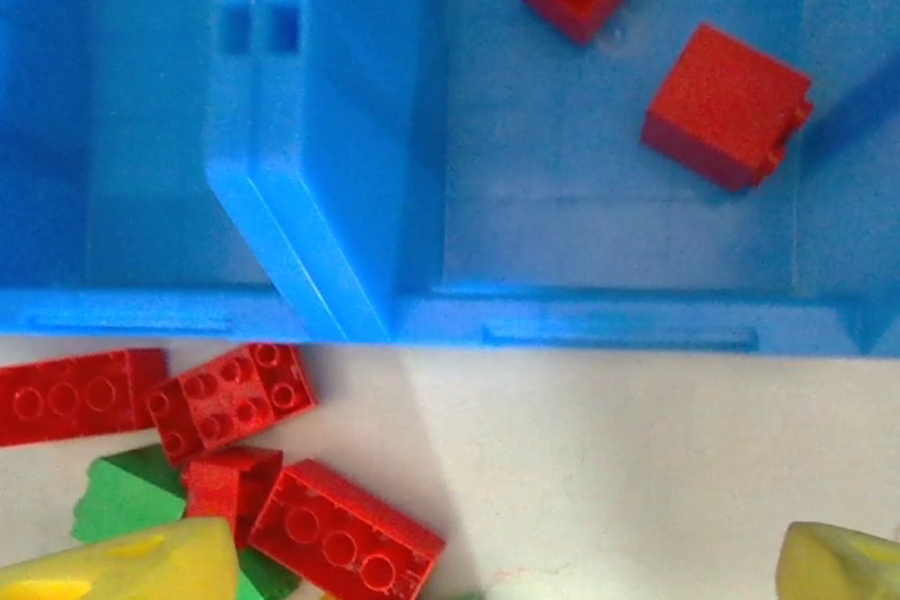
Q1. If the picture were rotated 90 degrees to the left, would the red lego at <340, 537> sit below or above the green lego at <134, 493>?
[A] below
[B] above
A1. [B]

Q2. If the green lego at <134, 493> were mistakenly moved to exactly where the red lego at <340, 537> is, would it shift to the right or left?
[A] left
[B] right
A2. [B]

